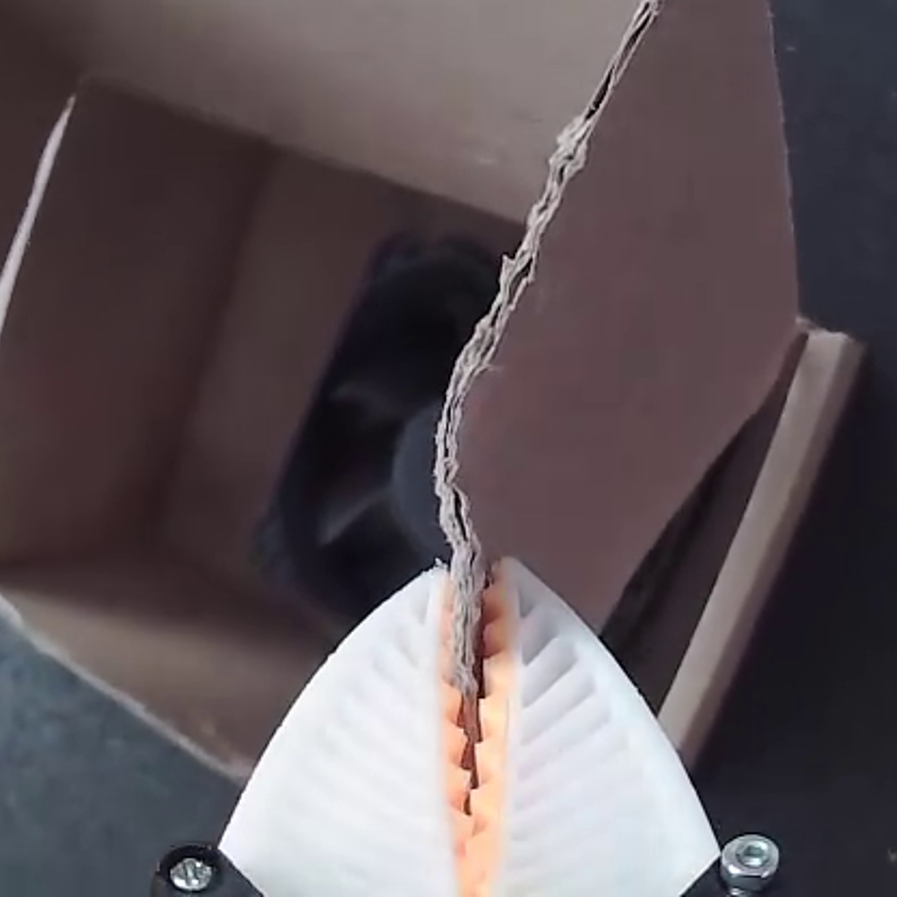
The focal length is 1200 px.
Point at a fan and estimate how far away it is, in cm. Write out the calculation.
Pixel: (348, 529)
Opposite edges: (326, 608), (474, 247)
Span in pixels = √((474 − 326)² + (608 − 247)²) = 390 px
Physical span ≈ 10.0 cm
Depth = focal length × physical span ÷ span in pixels = 1200 × 10.0 ÷ 390 = 30.8 cm
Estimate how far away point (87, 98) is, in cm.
25.9
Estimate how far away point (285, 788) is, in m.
0.116
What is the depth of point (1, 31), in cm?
22.8
